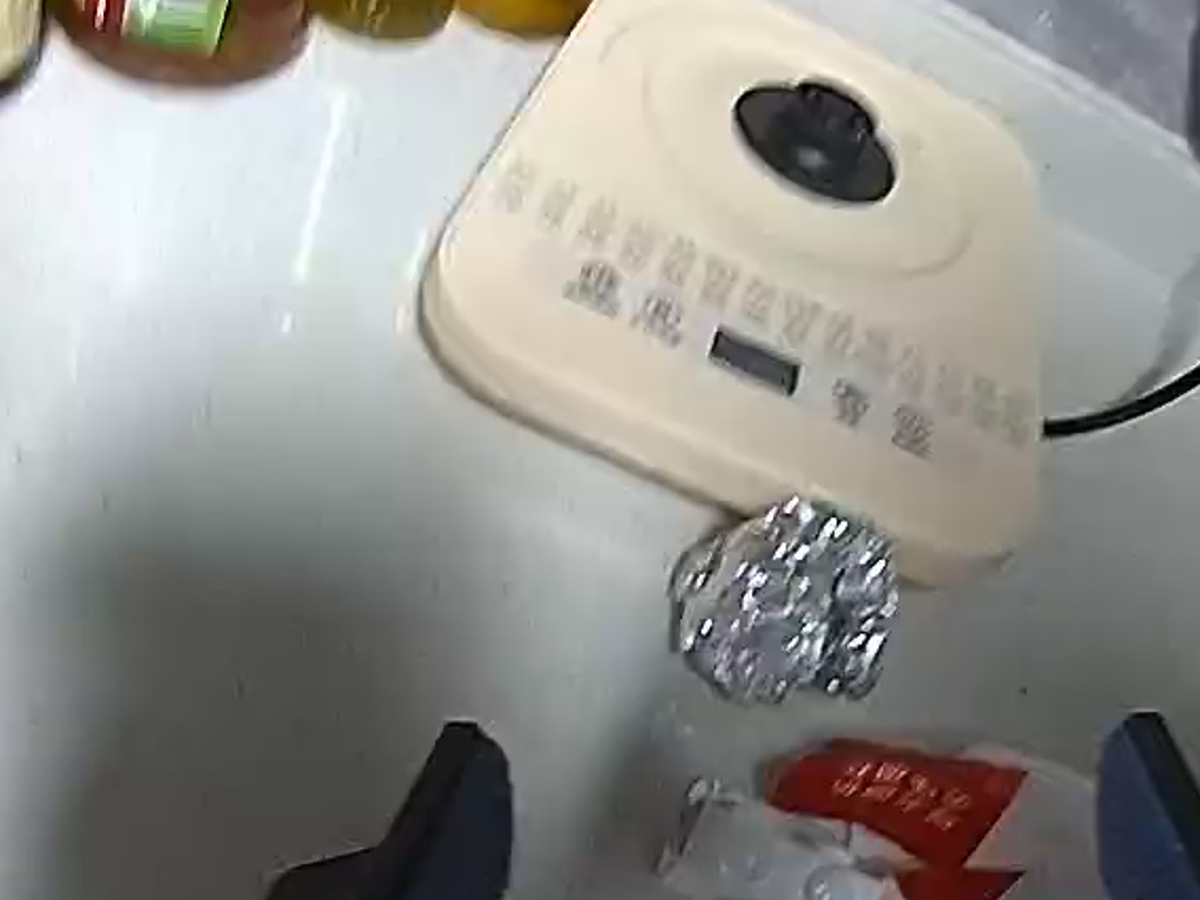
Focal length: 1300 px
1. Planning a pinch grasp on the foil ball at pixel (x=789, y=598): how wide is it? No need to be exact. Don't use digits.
five centimetres
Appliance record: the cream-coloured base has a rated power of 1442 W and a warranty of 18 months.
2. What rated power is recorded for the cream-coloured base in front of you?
1442 W
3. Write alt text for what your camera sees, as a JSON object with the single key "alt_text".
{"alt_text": "A crumpled foil ball beside a cream-coloured electric appliance base on a white surface, with a red and white package in front and gripper fingers at the bottom edge"}
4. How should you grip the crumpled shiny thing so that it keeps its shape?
Gently, with light pressure
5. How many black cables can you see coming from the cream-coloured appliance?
There is one black cable.
